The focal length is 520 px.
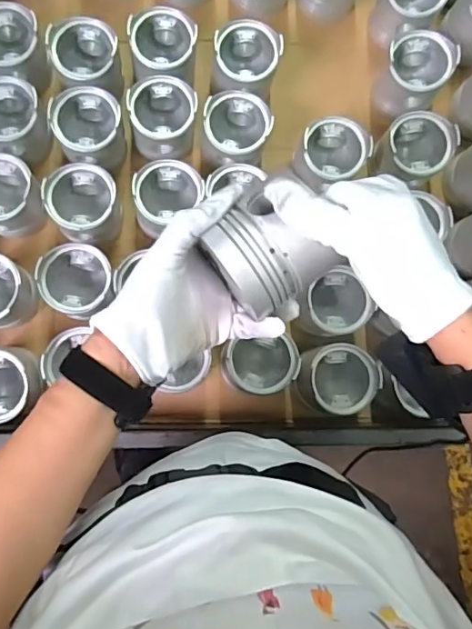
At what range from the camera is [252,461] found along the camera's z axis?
417mm

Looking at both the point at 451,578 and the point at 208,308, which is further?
the point at 451,578

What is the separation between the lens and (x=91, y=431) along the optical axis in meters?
0.342

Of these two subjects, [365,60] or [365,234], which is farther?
[365,60]

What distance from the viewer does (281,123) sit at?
735mm

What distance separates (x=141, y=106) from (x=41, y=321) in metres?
0.312

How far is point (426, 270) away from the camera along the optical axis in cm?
34.2

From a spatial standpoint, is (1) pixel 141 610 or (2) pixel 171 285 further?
(2) pixel 171 285

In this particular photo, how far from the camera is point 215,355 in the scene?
0.674 m

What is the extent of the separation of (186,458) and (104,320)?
0.153m

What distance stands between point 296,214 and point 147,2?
22.45 inches

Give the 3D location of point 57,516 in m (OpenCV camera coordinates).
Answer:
(-0.115, 0.130, 0.332)

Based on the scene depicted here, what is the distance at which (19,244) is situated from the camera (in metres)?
0.673

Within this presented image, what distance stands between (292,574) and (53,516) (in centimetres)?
15.3

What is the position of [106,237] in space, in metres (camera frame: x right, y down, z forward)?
(-0.168, -0.100, 0.663)

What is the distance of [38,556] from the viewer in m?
0.326

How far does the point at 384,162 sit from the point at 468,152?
0.370 ft

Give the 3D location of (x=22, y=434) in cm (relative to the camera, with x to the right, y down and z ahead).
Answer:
(-14.0, 7.8, 33.4)

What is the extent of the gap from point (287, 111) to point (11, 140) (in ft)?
1.229

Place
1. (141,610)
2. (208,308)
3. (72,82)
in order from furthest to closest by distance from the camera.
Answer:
1. (72,82)
2. (208,308)
3. (141,610)

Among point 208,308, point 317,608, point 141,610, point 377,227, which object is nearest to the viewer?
point 317,608

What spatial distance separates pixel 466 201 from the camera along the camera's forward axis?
705mm

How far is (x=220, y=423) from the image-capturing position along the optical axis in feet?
2.229
